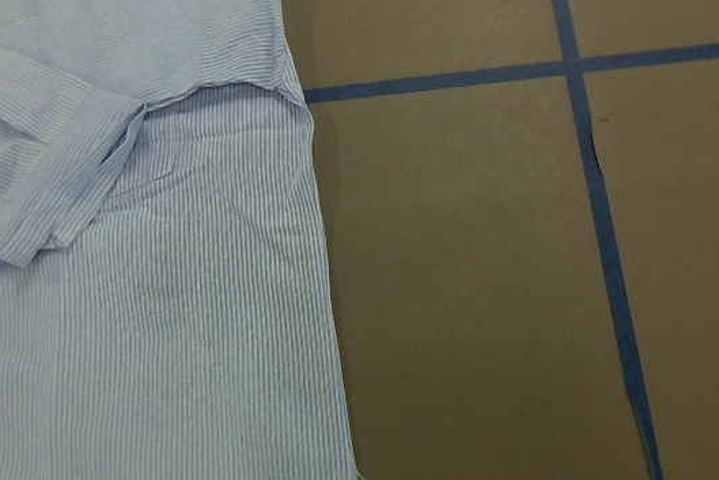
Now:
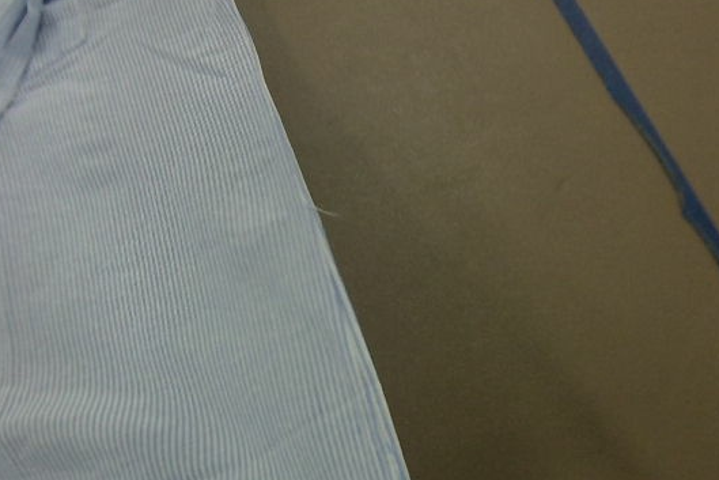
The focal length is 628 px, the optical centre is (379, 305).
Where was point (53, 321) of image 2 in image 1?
[90, 455]
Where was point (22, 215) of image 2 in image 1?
[82, 340]
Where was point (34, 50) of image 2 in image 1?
[124, 168]
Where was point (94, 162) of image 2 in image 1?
[155, 305]
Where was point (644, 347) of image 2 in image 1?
out of view
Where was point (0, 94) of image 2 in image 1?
[85, 208]
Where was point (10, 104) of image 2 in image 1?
[91, 221]
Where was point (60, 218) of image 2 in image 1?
[115, 353]
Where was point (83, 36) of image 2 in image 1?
[171, 166]
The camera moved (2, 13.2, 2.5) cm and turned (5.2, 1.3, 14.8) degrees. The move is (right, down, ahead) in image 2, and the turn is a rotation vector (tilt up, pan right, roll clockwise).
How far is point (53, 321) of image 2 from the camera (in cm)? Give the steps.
In image 1: (90, 455)
Lens distortion: small
With the camera's turn undone = (90, 455) rotated by (-5.2, -1.3, -14.8) degrees = (121, 593)
Disparity in y = 593 - 321 = 272 px
Pixels from centre = 593 - 305 = 288 px
Depth = (focal length · move down - pixels from centre · move ahead) / disparity = (628 · 13.2 - 288 · 2.5) / 272 = (8289.6 - 720) / 272 = 7569.6 / 272 = 27.8 cm
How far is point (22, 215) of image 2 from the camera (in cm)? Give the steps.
In image 1: (82, 340)
Lens distortion: small
With the camera's turn undone = (82, 340) rotated by (-5.2, -1.3, -14.8) degrees = (87, 477)
Disparity in y = 477 - 215 = 262 px
Pixels from centre = 477 - 305 = 172 px
Depth = (focal length · move down - pixels from centre · move ahead) / disparity = (628 · 13.2 - 172 · 2.5) / 262 = (8289.6 - 430) / 262 = 7859.6 / 262 = 30.0 cm
